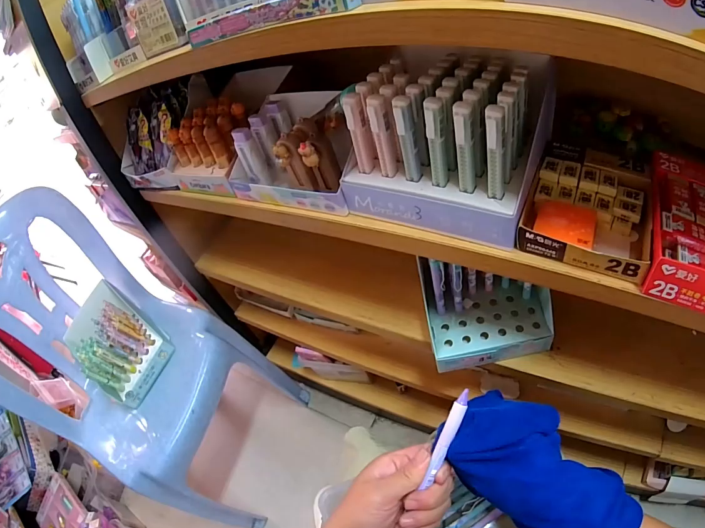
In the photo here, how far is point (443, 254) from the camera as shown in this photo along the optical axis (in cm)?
32.6

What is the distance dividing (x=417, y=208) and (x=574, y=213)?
13.4cm

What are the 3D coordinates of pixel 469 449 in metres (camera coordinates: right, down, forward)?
(0.080, 0.131, 0.240)

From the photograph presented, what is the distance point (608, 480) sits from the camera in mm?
213

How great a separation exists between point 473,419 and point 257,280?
49.2 cm

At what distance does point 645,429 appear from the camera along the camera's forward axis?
45.8cm

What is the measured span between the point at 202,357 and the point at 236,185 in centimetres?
37.2

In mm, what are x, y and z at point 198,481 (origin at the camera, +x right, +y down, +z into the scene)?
(-514, 660, 1007)

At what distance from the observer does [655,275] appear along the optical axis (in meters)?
0.22

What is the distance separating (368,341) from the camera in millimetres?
729

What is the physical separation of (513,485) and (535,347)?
0.23m

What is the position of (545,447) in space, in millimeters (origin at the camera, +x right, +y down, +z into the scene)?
(136, 132, 229)

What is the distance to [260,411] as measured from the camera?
1.04 meters

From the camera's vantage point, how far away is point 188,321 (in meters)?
0.73

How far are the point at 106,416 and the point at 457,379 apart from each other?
73.3 centimetres

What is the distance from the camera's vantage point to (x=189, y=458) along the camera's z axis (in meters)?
0.57

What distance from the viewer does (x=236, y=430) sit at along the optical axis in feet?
3.42
